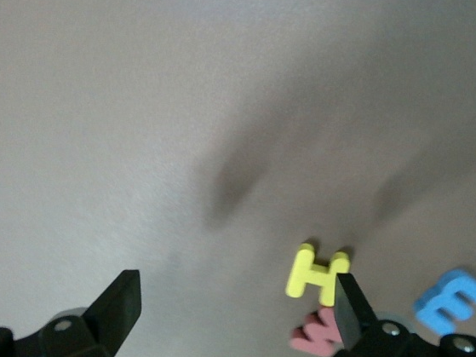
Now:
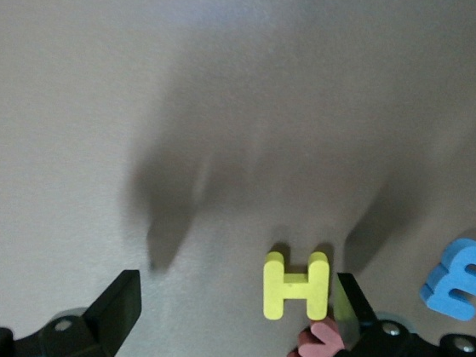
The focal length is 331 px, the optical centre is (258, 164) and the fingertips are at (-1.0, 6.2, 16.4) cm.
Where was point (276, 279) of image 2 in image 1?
[304, 265]
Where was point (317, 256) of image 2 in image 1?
[340, 255]
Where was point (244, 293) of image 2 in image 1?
[274, 271]
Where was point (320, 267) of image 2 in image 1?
[342, 263]
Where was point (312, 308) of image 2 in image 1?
[327, 295]
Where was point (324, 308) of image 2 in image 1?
[335, 298]
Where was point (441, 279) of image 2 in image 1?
[433, 297]
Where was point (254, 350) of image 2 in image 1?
[267, 320]
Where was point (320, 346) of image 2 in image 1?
[323, 328]
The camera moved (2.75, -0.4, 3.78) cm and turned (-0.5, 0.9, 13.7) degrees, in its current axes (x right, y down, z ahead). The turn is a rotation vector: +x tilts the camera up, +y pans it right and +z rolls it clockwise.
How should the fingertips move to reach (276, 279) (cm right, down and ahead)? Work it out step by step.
Match in image 1: (304, 265)
Lens distortion: small
Without the rotation = (304, 265) rotated by (0.5, -0.9, -13.7) degrees = (321, 249)
Parallax in x = 321 - 276 = 45 px
Pixels from centre = 321 - 258 = 63 px
Depth = (focal length * move right - pixels from centre * move ahead) / parallax = (331 * 2.75 - 63 * 3.78) / 45 = (910.25 - 238.14) / 45 = 672.11 / 45 = 14.9 cm
Right of the camera = (x - centre x) * depth / focal length = (276 - 258) * 14.9 / 331 = 0.8 cm
Down from the camera = (y - centre y) * depth / focal length = (279 - 164) * 14.9 / 331 = 5.2 cm
From the fingertips = (right, down, depth) - fingertips = (0.8, 5.2, 14.9) - (-1.0, 6.2, 16.4) = (1.8, -1.0, -1.5) cm
Between the fingers? maybe
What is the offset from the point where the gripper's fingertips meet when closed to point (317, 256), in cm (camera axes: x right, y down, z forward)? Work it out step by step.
Match in image 1: (340, 255)
Lens distortion: small
Without the rotation = (340, 255) rotated by (0.5, -0.9, -13.7) degrees = (353, 230)
Parallax in x = 353 - 317 = 36 px
Pixels from centre = 353 - 258 = 95 px
Depth = (focal length * move right - pixels from centre * move ahead) / parallax = (331 * 2.75 - 95 * 3.78) / 36 = (910.25 - 359.1) / 36 = 551.15 / 36 = 15.3 cm
Right of the camera = (x - centre x) * depth / focal length = (317 - 258) * 15.3 / 331 = 2.7 cm
Down from the camera = (y - centre y) * depth / focal length = (256 - 164) * 15.3 / 331 = 4.3 cm
From the fingertips = (right, down, depth) - fingertips = (2.7, 4.3, 15.3) - (-1.0, 6.2, 16.4) = (3.7, -1.9, -1.1) cm
Between the fingers? no
